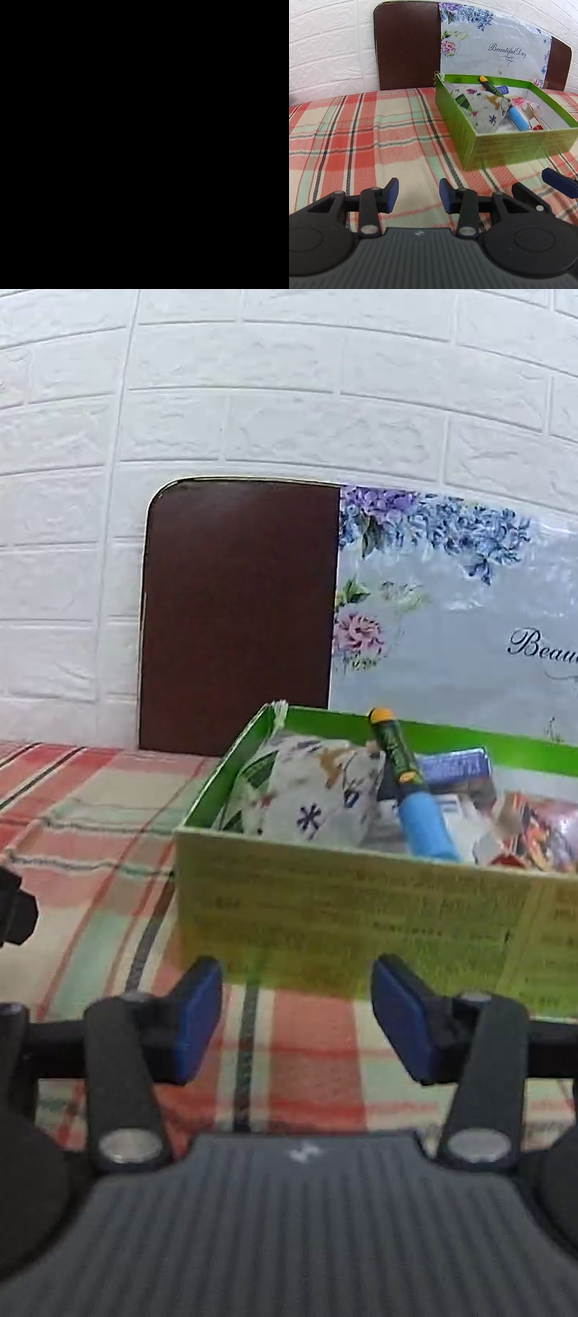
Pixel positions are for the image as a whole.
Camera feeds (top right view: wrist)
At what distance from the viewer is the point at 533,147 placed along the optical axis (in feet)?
0.755

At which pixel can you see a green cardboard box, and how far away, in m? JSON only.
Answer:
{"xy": [522, 142], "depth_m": 0.213}

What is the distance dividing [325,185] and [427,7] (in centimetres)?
44.7

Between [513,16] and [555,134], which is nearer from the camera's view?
[555,134]

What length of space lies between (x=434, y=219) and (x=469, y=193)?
9.5cm

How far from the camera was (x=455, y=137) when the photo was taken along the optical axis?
259mm

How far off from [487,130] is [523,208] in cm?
16.3

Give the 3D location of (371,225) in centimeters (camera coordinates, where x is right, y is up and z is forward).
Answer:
(-2.6, -3.5, 6.1)

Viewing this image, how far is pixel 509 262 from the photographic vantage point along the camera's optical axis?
41 millimetres

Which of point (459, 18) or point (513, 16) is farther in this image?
point (513, 16)

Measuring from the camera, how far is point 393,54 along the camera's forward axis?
0.378 m

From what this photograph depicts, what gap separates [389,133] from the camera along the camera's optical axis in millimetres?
281

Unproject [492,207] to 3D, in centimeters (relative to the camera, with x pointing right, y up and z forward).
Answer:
(3.6, -3.7, 9.0)

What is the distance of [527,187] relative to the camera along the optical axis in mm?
215

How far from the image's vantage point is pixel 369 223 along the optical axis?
0.062 meters

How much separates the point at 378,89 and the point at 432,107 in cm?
19.1

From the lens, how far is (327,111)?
1.069 feet

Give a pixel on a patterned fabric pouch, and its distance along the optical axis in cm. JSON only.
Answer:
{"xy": [480, 106], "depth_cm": 23.7}

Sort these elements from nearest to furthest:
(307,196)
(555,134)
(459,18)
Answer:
(307,196), (555,134), (459,18)
